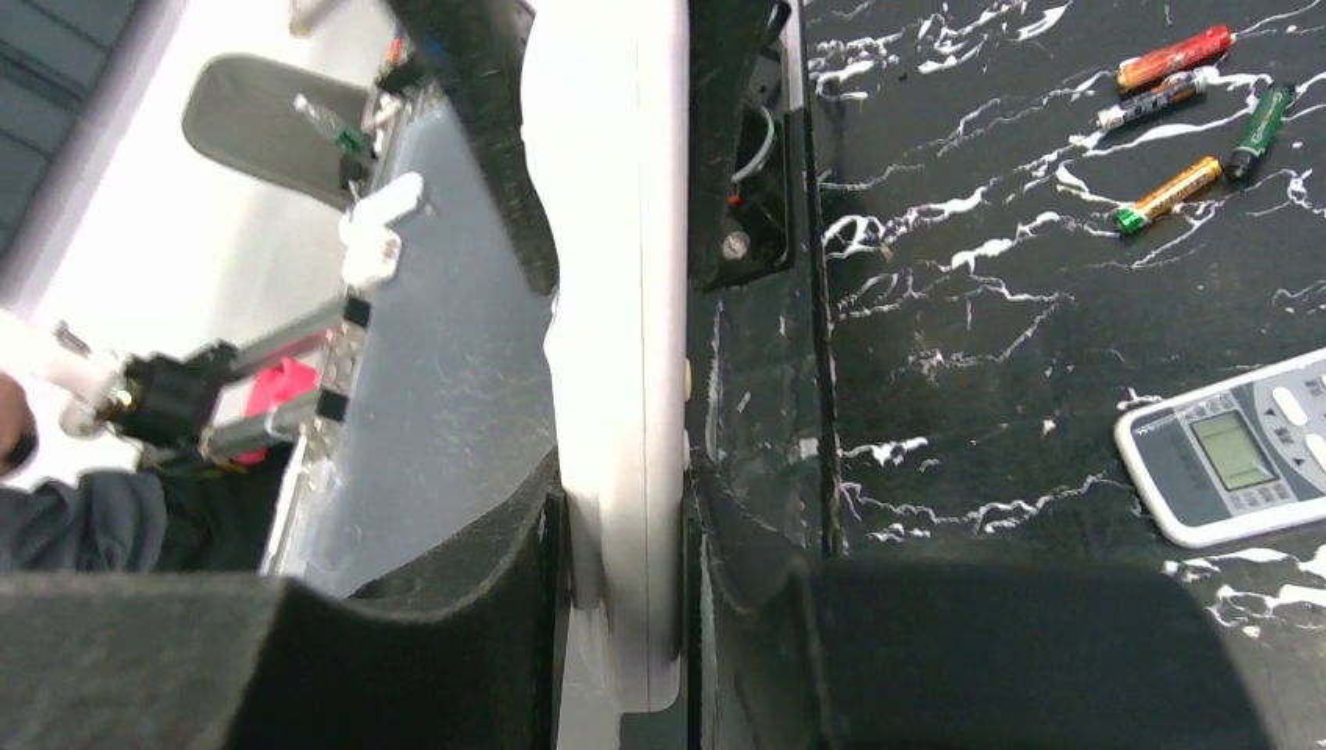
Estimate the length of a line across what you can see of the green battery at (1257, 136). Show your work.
Physical span ≈ 4.5 cm
Endpoints: (1234, 180), (1285, 85)
Apparent span = √((1285 - 1234)² + (180 - 85)²) = 108 px
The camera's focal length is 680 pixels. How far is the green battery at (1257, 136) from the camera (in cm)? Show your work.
Depth = focal length · physical span / apparent span = 680 · 4.5 / 108 = 28.3 cm
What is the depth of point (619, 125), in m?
0.092
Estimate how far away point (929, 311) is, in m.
0.347
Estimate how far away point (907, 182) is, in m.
0.384
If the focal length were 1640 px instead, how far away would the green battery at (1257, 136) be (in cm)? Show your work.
Depth = focal length · physical span / apparent span = 1640 · 4.5 / 108 = 68.3 cm
